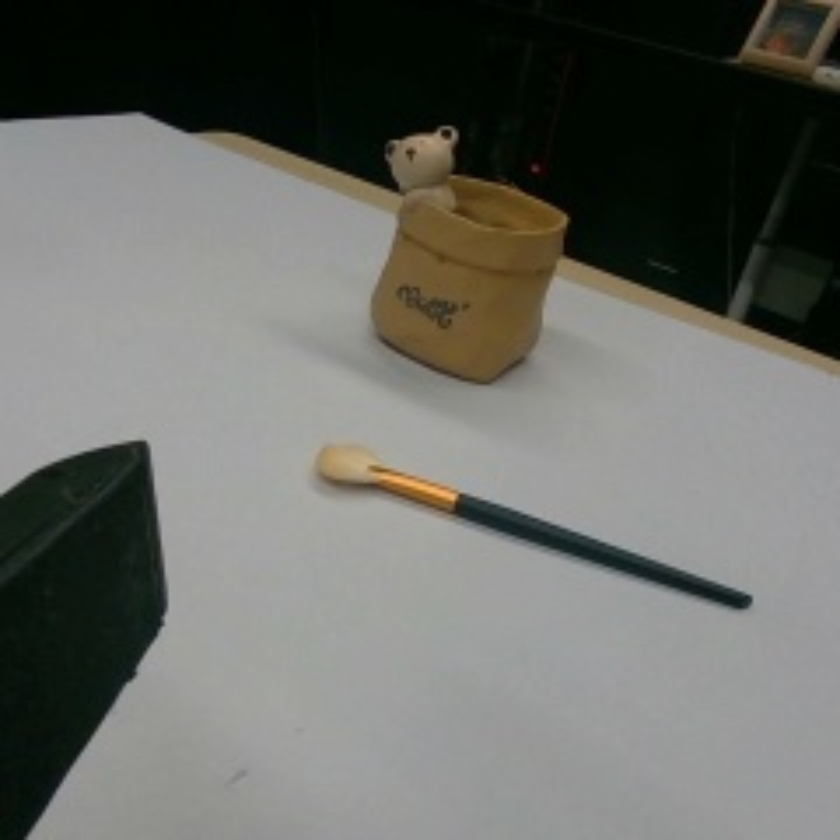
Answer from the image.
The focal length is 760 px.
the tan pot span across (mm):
71
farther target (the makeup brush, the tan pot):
tan pot
